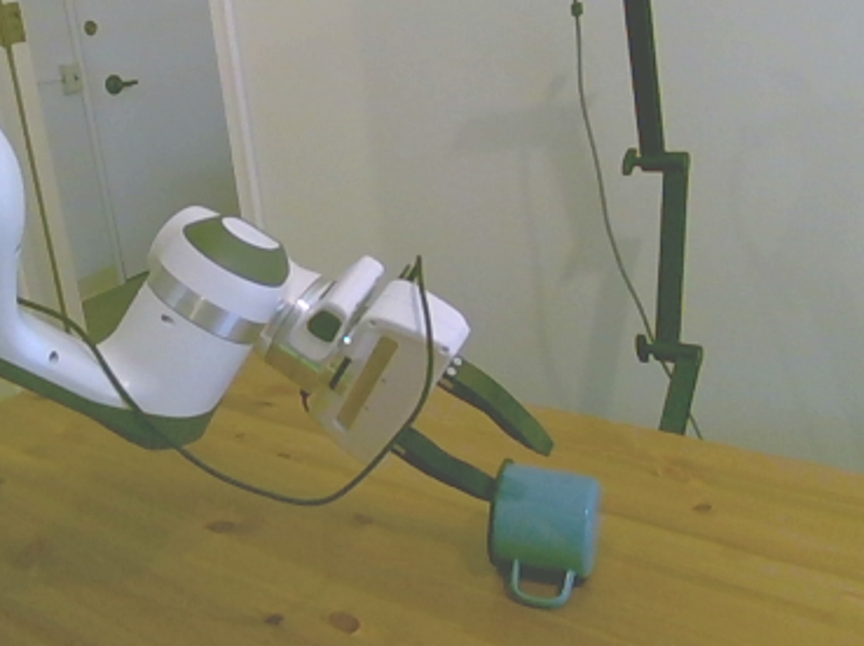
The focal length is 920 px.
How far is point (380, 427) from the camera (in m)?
0.765
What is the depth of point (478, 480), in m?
0.759
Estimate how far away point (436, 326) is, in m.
0.673
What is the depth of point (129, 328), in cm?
67.5
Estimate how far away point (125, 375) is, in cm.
65.9
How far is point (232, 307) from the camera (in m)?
0.654
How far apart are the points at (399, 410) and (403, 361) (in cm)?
5.8
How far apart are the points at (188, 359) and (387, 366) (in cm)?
15.9
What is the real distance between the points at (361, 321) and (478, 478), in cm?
18.5
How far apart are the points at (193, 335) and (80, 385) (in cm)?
8.4
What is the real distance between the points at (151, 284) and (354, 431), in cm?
23.5
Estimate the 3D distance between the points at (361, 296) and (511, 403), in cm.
14.1
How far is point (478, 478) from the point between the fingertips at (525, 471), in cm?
4.7
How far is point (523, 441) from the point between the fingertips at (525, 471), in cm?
5.0
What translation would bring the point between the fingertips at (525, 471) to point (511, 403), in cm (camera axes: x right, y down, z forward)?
-1.7, -5.9, -2.8
